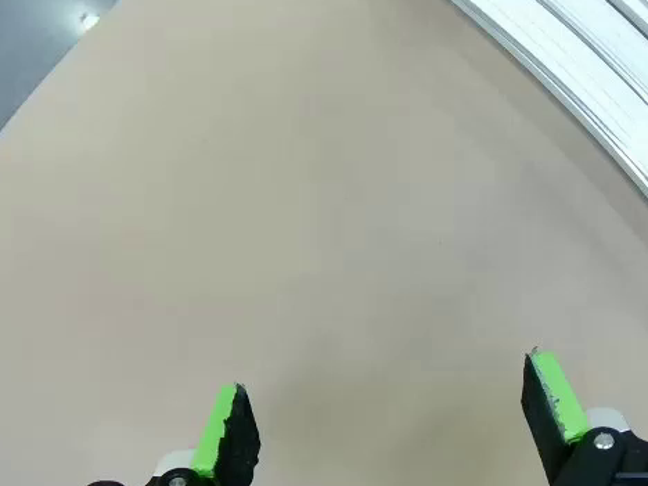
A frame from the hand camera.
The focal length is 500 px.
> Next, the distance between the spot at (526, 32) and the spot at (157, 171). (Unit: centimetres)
My estimate is 22.3 cm.
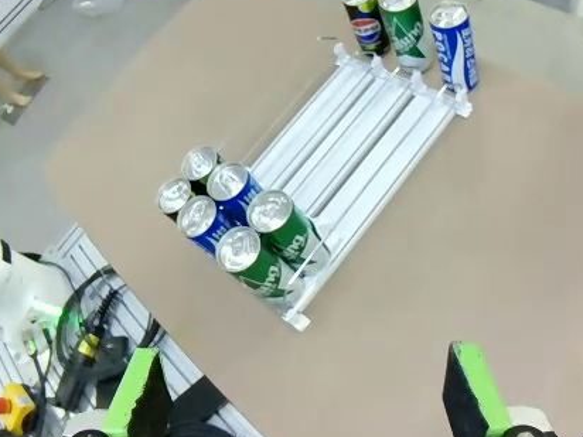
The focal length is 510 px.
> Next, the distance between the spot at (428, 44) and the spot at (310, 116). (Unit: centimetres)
My estimate is 20.7 cm.
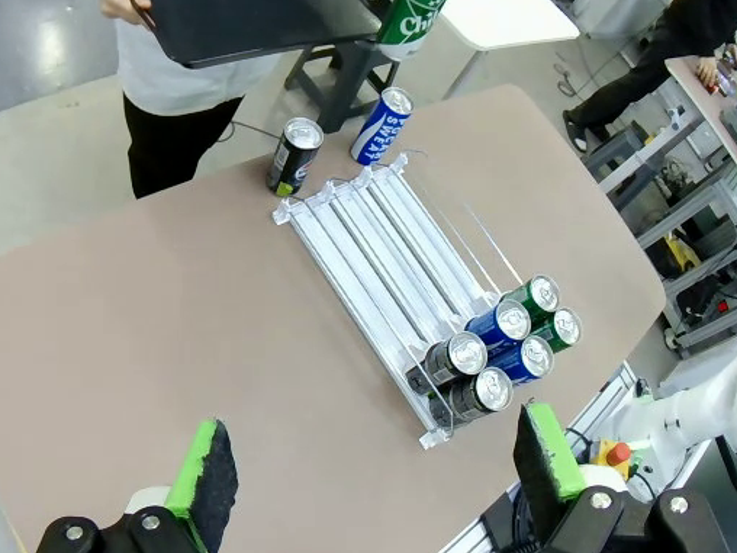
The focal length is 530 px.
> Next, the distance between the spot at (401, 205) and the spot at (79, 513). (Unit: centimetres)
My estimate is 61.6 cm.
